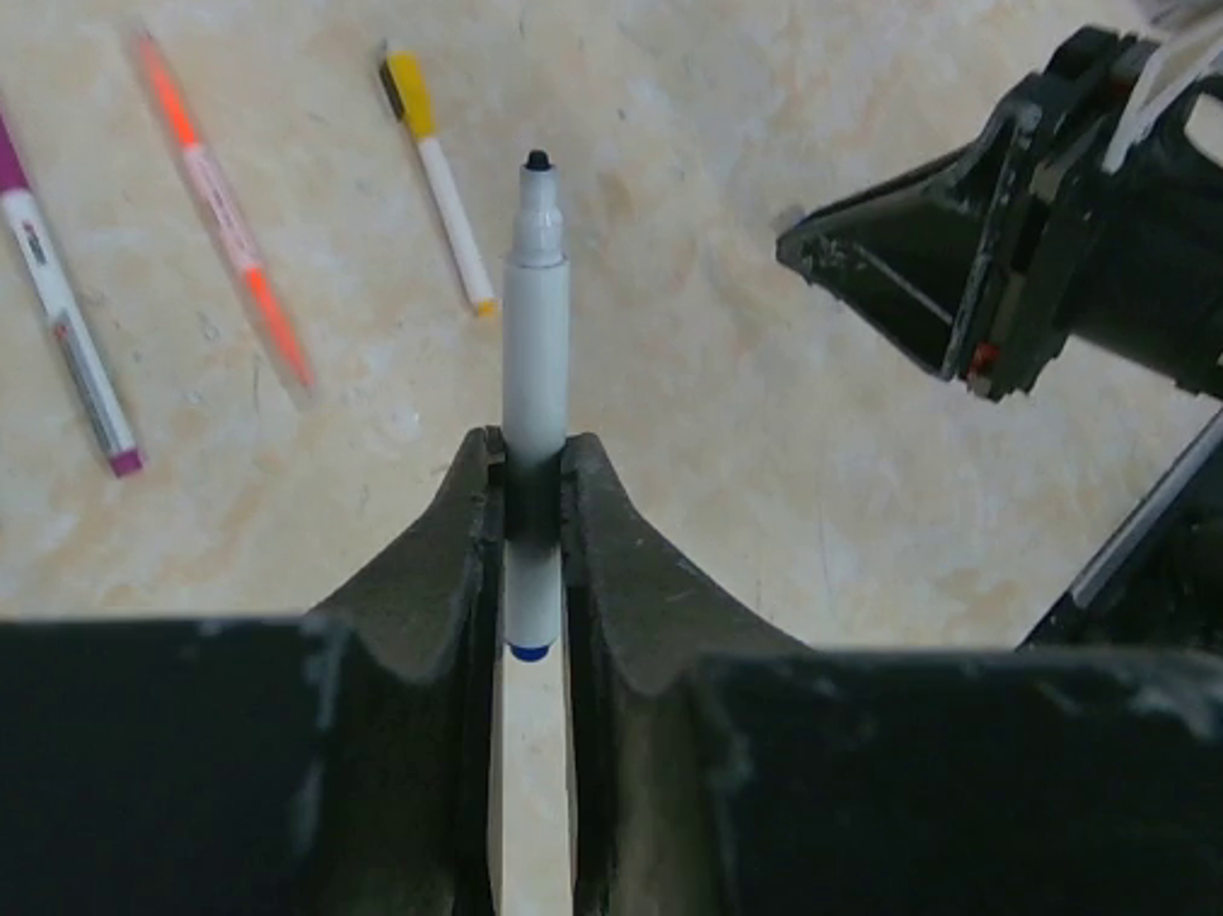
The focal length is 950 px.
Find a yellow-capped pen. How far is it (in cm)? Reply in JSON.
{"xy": [402, 76], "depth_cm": 36.3}
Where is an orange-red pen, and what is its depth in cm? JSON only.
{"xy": [209, 180], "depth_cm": 33.1}
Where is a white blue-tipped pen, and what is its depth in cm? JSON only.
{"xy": [535, 288], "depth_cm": 12.3}
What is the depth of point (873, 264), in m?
0.323
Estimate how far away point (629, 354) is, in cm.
39.0
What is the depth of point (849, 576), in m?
0.410
